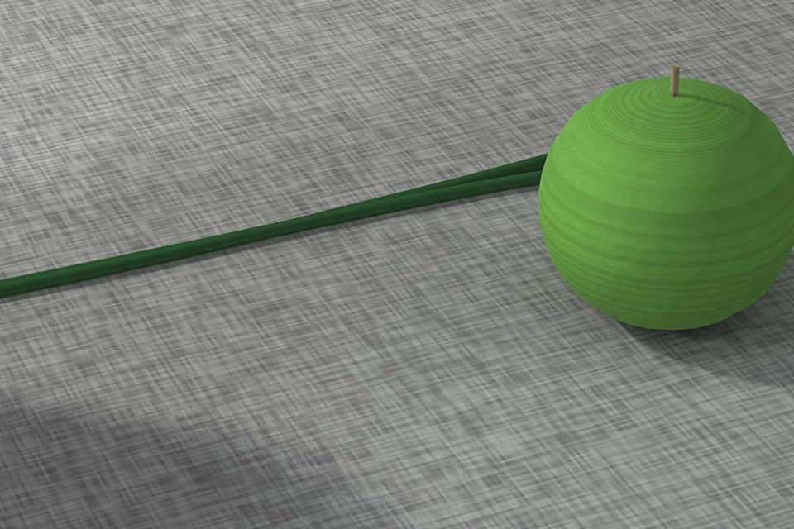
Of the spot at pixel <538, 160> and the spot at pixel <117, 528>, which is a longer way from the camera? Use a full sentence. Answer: Comparing the spot at pixel <538, 160> with the spot at pixel <117, 528>, the object at greater depth is the spot at pixel <538, 160>.
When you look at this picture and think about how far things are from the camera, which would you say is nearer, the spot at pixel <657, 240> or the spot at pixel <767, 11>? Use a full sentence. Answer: Between the spot at pixel <767, 11> and the spot at pixel <657, 240>, the nearer to the camera turns out to be the spot at pixel <657, 240>.
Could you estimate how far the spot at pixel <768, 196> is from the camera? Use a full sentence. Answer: The spot at pixel <768, 196> is at a depth of 767 mm.
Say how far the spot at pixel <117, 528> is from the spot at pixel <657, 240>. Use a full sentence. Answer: Taking depth into account, the spot at pixel <117, 528> and the spot at pixel <657, 240> are 184 mm apart.
